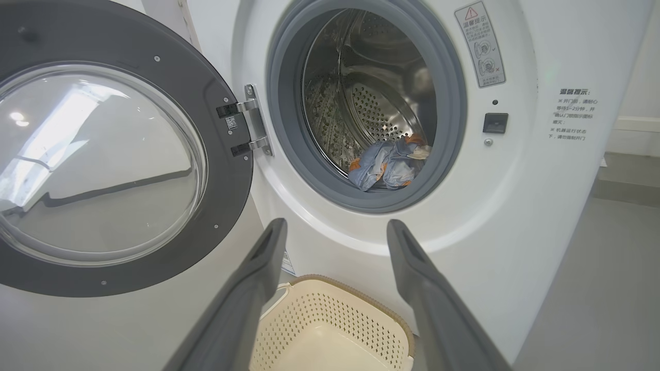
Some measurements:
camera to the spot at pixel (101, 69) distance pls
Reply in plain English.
It's 13.1 in away.
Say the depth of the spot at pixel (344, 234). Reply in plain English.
20.4 in or so.
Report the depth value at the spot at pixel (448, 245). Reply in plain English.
Roughly 14.3 in.
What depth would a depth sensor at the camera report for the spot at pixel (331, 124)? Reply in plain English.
29.0 in.
